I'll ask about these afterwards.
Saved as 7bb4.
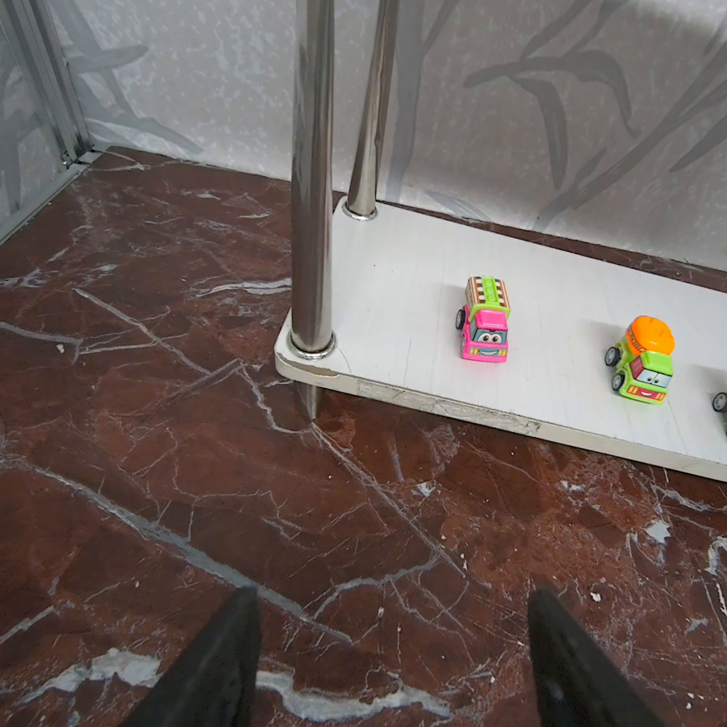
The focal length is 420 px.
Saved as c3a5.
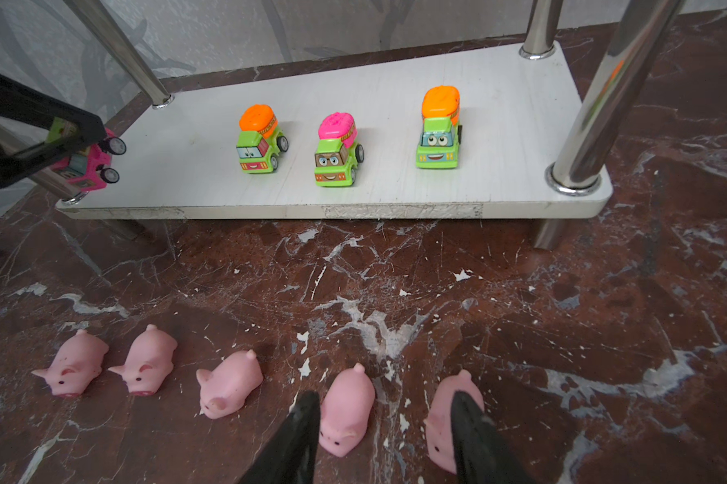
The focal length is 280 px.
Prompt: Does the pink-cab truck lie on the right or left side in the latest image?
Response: left

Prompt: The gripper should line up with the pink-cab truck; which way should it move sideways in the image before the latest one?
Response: right

